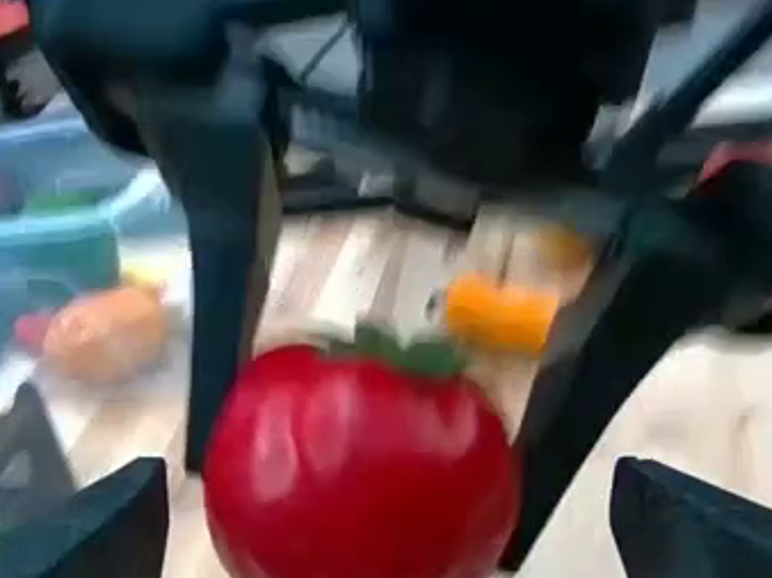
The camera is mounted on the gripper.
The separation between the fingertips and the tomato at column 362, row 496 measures 2 centimetres.
